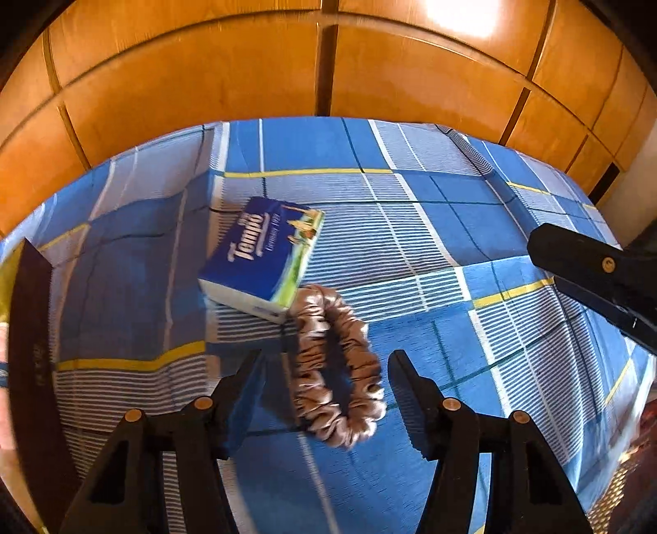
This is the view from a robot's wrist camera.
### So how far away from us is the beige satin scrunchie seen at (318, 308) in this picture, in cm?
Roughly 12.3 cm.

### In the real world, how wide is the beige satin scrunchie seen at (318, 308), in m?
Probably around 0.040 m.

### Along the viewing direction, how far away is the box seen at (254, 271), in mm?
About 123 mm from the camera.

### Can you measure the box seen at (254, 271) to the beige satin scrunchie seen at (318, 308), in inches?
1.5 in

